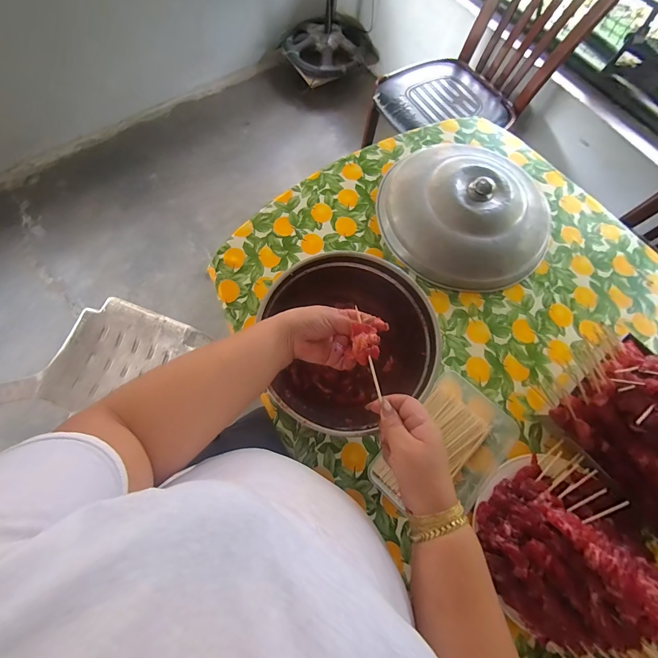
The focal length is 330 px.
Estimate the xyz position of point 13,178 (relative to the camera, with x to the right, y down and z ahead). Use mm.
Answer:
(-1478, -708, 1402)

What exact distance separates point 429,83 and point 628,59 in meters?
0.596

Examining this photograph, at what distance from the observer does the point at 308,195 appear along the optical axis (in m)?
0.728

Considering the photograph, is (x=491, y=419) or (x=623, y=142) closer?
(x=491, y=419)

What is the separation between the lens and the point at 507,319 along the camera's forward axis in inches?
27.54

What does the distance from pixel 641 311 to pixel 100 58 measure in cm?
213.3

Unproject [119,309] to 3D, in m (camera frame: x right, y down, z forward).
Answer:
(-0.625, -0.060, 0.944)

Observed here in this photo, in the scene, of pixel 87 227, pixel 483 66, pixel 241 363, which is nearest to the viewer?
pixel 241 363

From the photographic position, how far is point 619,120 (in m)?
1.156

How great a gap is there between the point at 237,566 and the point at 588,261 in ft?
2.824

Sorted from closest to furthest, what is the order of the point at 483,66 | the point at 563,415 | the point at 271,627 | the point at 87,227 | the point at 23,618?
the point at 23,618
the point at 271,627
the point at 563,415
the point at 483,66
the point at 87,227

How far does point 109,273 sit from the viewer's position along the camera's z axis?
4.512ft

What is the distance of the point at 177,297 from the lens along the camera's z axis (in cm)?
143.8

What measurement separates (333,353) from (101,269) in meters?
1.378

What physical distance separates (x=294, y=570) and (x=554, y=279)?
75.7cm

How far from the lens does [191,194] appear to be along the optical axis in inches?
57.98

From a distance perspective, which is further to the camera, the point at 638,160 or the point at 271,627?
the point at 638,160

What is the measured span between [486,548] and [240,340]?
0.488 metres

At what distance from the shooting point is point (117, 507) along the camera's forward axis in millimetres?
195

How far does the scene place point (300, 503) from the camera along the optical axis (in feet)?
1.078

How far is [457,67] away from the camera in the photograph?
131.1 cm

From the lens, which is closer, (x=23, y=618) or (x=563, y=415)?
(x=23, y=618)

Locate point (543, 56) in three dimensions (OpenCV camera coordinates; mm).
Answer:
(714, -922, 1119)
